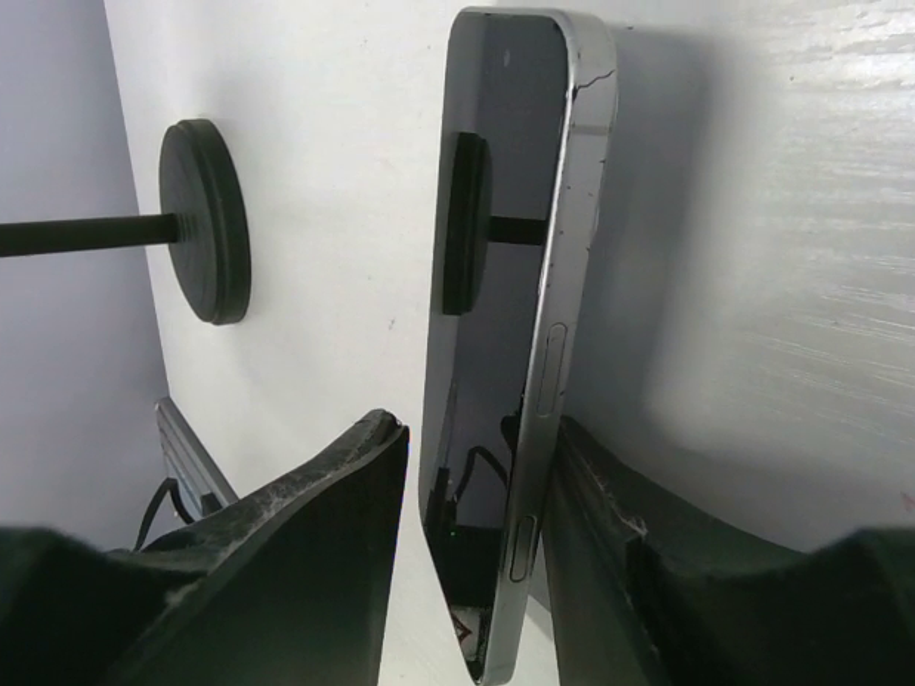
gripper advance to level with the black stand @ (201, 225)	0.18 m.
the phone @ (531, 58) distance (gripper tips)	0.08 m.
the black stand @ (201, 225) lateral position vs fingertips	Left 0.14 m.
